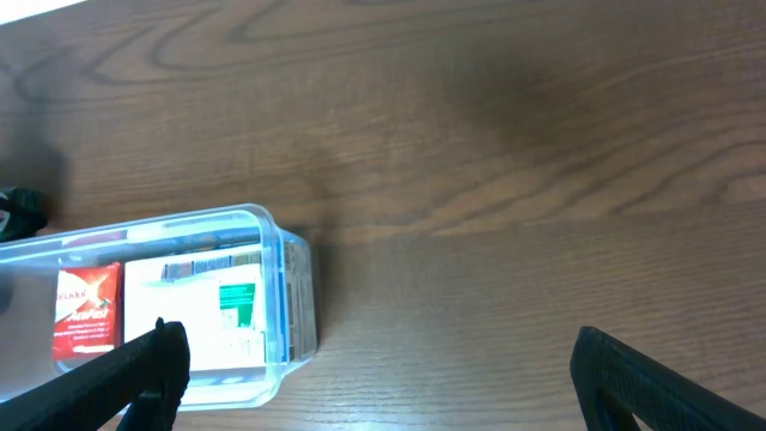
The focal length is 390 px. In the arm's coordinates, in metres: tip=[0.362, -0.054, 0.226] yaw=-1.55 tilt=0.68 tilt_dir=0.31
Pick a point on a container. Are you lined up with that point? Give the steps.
Container: at (237, 387)
Going straight down, the gripper lands at: (445, 316)
Error right in the picture: about -0.149 m
Error up in the picture: about -0.051 m
Picture right, in the arm's axes = (cos(yaw), sin(yaw)) = (cos(-1.55), sin(-1.55)) = (0.021, -1.000)
Picture up, in the arm's axes = (-sin(yaw), cos(yaw)) = (1.000, 0.021)
Move = error right * picture right + error up * picture up = -0.149 * (0.021, -1.000) + (-0.051) * (1.000, 0.021) = (-0.054, 0.148) m
Goal = tip + move = (0.362, -0.054) + (-0.054, 0.148) = (0.308, 0.094) m
Distance to move = sqrt((-0.054)^2 + 0.148^2) = 0.158 m
Lined up (within 0.02 m)? 0.158 >= 0.02, so no
